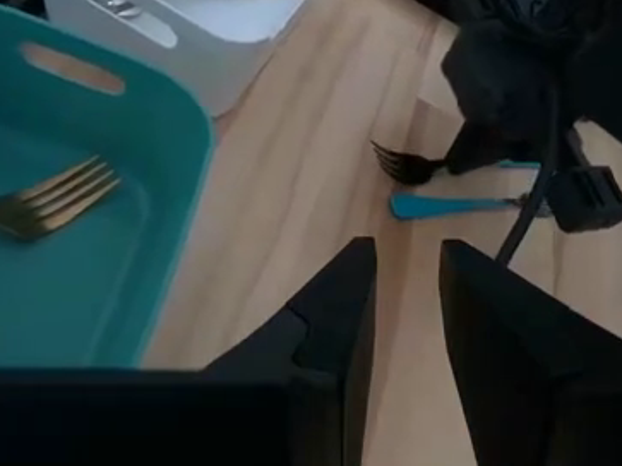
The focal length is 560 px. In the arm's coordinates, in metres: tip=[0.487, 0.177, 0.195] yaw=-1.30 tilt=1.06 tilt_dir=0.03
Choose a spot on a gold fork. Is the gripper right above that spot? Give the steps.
Gold fork: pixel (38, 209)
Spot straight below the gripper: (221, 459)
Offset right in the picture ≈ -0.108 m
Offset up in the picture ≈ 0.100 m
Picture right, in the arm's axes = (cos(yaw), sin(yaw)) = (cos(-1.30), sin(-1.30)) = (0.267, -0.964)
Picture up, in the arm's axes = (-sin(yaw), cos(yaw)) = (0.964, 0.267)
Move = offset right · picture right + offset up · picture up = -0.108 · (0.267, -0.964) + 0.100 · (0.964, 0.267) = (0.068, 0.131) m
Target = tip + move = (0.487, 0.177) + (0.068, 0.131) = (0.555, 0.308) m
Length of the move = √(0.068² + 0.131²) = 0.148 m
Lined up (within 0.02 m)? 0.148 ≥ 0.02, so no
